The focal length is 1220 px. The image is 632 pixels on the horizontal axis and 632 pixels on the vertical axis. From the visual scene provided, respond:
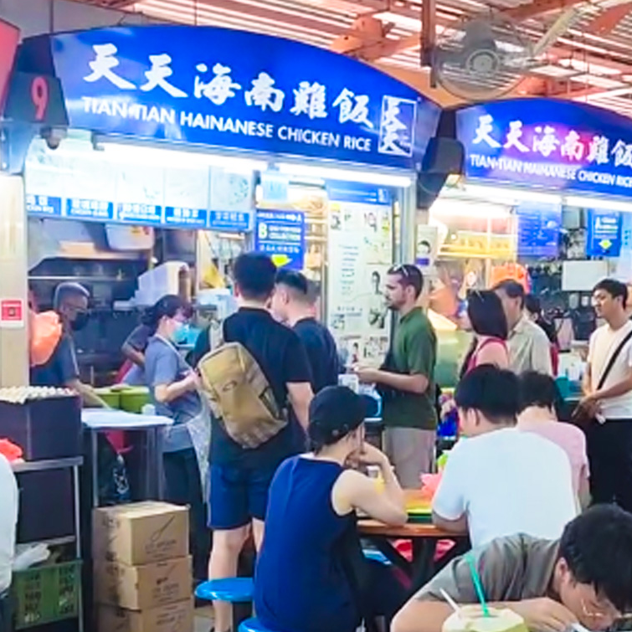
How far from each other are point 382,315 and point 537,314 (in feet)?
4.09

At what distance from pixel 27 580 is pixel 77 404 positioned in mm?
786

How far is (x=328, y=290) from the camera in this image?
27.0ft

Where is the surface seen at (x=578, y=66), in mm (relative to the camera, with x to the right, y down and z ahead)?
(2211, -2105, 10281)

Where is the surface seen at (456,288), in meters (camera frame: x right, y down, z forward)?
(1.03, -0.20, 8.97)

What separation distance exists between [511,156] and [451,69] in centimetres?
203

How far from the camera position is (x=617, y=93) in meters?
11.4

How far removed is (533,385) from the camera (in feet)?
16.0

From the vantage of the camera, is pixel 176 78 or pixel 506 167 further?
pixel 506 167

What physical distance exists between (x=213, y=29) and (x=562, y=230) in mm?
4668

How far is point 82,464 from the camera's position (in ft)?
18.4

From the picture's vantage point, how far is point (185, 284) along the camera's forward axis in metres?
8.00

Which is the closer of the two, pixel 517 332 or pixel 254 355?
pixel 254 355

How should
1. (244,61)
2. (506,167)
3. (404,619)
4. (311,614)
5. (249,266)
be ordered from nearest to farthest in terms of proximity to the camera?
(404,619) → (311,614) → (249,266) → (244,61) → (506,167)

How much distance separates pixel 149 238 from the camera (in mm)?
8045

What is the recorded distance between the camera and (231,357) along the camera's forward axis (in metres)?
5.23

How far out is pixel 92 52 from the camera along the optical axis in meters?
5.78

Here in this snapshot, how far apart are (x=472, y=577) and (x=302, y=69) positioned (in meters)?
4.59

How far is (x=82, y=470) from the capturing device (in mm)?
5686

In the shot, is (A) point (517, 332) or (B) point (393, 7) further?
(B) point (393, 7)

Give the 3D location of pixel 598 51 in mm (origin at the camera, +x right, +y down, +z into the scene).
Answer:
(2324, -2173, 10007)

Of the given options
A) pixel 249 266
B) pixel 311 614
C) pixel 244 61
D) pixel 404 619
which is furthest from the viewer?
pixel 244 61

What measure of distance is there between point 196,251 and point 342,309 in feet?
3.49
